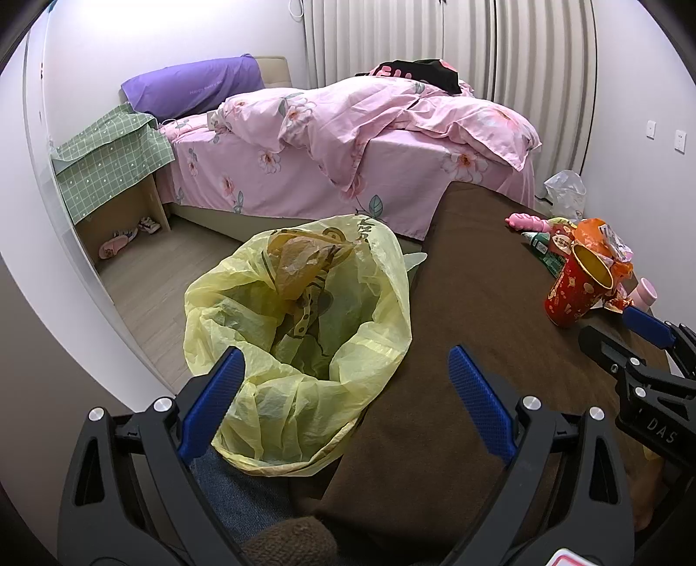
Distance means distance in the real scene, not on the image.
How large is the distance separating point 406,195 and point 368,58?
85.95 inches

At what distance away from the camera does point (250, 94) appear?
2.393ft

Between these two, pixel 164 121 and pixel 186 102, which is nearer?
pixel 164 121

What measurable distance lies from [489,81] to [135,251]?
282.3 cm

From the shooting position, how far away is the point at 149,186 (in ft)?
4.08

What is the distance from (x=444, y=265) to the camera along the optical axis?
30.6 centimetres

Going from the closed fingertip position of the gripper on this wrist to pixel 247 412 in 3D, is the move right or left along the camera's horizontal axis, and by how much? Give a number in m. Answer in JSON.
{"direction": "left", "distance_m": 0.081}

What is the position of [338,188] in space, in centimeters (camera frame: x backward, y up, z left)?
(-68.6, 24.0, 1.6)

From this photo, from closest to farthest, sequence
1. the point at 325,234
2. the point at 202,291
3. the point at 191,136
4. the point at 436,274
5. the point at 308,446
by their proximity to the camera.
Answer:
the point at 308,446, the point at 202,291, the point at 436,274, the point at 325,234, the point at 191,136

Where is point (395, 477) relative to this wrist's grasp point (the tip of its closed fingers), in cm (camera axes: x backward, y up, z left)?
(-1.3, -10.1, -3.5)

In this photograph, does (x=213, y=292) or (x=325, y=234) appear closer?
(x=213, y=292)

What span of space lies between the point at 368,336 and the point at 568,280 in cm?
23.1

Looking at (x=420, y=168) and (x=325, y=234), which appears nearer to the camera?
(x=325, y=234)

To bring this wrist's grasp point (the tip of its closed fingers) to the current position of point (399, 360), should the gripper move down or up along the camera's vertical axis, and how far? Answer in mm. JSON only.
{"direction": "down", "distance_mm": 29}

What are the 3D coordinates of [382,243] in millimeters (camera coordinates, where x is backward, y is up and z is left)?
(-264, 36, -37)

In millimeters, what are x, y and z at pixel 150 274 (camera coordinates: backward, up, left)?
(-1121, 22, 1007)

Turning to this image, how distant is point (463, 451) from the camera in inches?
6.06

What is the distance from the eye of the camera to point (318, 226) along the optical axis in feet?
1.13

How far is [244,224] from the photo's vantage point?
3.595 ft

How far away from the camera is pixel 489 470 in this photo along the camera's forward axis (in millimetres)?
140

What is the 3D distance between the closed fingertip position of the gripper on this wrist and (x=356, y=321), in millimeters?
179

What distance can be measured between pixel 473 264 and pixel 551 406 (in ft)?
0.66

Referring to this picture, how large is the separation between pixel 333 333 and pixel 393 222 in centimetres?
47.6

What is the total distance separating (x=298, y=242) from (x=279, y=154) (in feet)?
1.99

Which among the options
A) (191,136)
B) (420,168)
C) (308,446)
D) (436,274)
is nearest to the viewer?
(308,446)

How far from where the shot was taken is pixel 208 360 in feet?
0.73

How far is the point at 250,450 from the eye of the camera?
0.644ft
